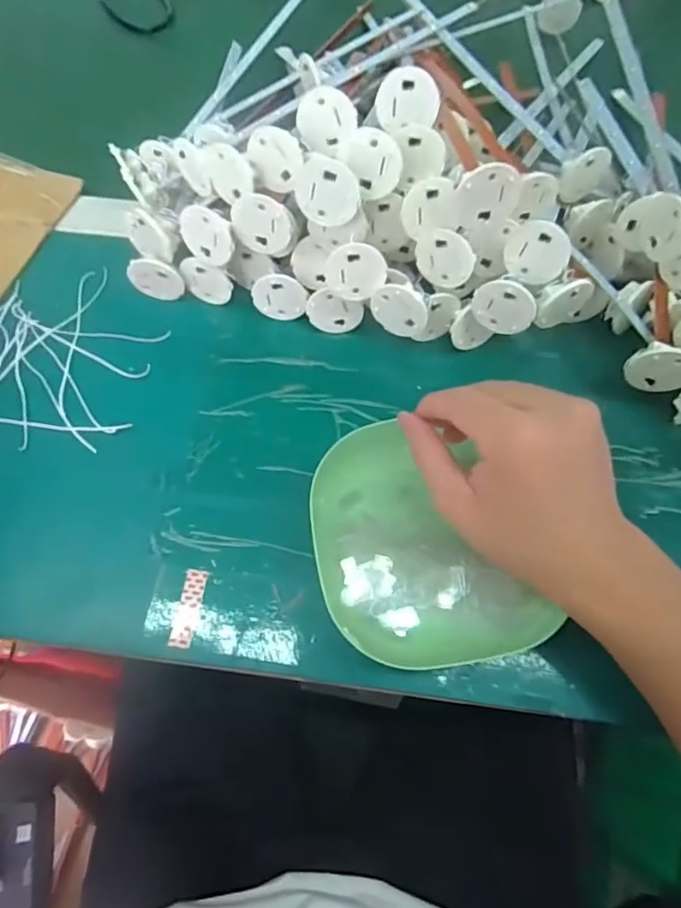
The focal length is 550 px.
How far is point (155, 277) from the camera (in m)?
0.38
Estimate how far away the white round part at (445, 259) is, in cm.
34.7
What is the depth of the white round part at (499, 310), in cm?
33.9
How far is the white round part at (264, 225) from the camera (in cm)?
34.5
